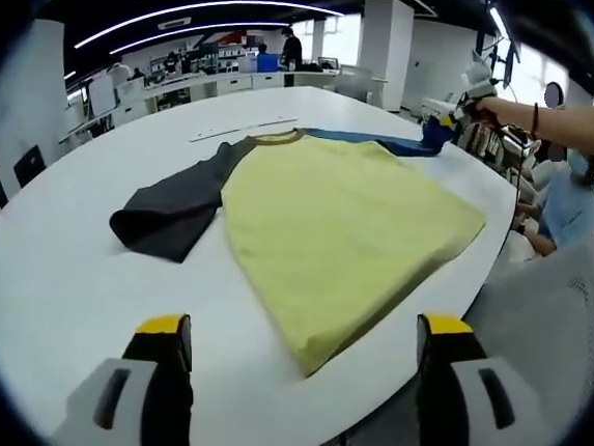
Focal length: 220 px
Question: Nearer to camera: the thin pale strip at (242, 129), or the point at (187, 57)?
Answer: The thin pale strip at (242, 129) sits closer.

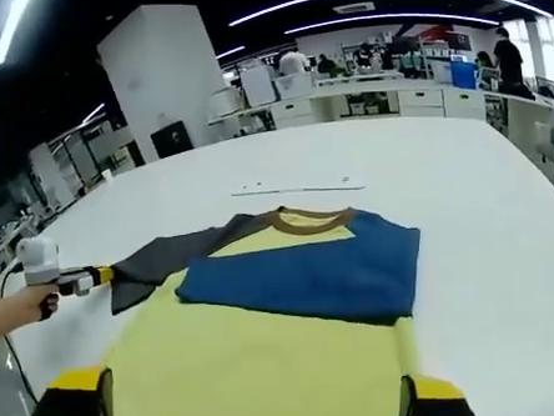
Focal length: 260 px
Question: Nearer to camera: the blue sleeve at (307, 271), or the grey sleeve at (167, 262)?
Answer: The blue sleeve sits closer.

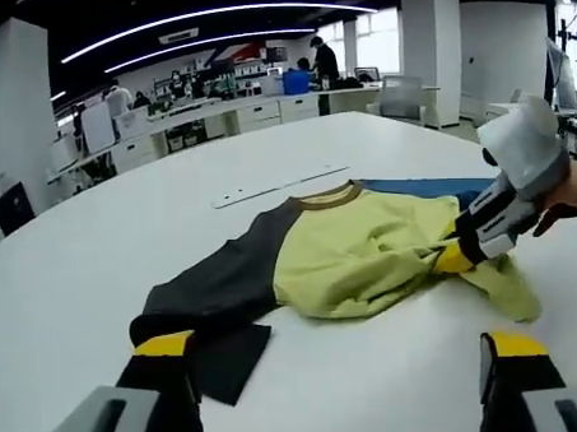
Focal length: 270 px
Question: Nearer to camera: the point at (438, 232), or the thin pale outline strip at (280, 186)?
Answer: The point at (438, 232) sits closer.

